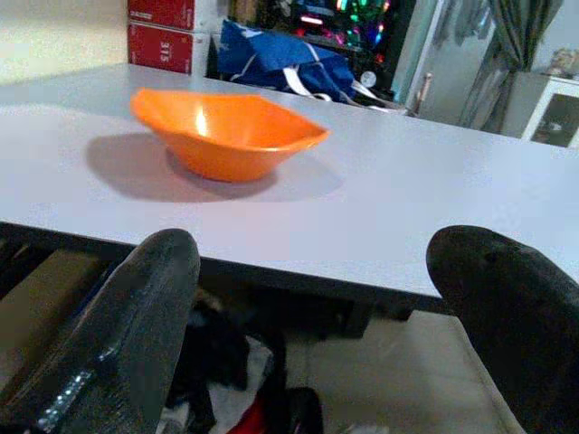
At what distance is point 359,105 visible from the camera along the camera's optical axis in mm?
956

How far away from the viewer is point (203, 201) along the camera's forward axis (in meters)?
0.315

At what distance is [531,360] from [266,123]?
379 millimetres

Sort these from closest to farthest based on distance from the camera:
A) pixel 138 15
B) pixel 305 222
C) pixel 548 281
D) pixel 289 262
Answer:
1. pixel 548 281
2. pixel 289 262
3. pixel 305 222
4. pixel 138 15

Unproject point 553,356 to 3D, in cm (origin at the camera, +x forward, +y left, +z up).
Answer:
(6.3, -4.5, -2.5)

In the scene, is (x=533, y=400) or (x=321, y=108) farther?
(x=321, y=108)

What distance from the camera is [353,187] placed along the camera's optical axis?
403mm

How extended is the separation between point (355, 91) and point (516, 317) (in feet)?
3.395

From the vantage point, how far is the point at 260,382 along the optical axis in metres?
0.723

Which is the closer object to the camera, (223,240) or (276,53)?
(223,240)

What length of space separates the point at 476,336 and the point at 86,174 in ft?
1.085

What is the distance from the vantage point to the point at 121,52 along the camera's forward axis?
2.702 ft

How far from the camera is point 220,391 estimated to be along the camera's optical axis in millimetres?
660

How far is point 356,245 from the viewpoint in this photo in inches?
11.66

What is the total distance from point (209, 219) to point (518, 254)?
0.243 meters

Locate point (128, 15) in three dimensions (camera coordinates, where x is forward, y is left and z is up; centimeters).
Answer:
(81.6, 36.6, 44.0)

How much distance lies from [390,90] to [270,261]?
46.53 inches

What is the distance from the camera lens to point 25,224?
24.1cm

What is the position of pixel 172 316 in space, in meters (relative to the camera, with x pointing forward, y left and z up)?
(0.078, 0.025, -0.022)

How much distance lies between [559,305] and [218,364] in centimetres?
71.3

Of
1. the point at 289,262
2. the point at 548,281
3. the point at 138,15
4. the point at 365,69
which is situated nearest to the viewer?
the point at 548,281

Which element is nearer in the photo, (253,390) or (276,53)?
(253,390)

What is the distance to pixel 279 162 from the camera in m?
0.337
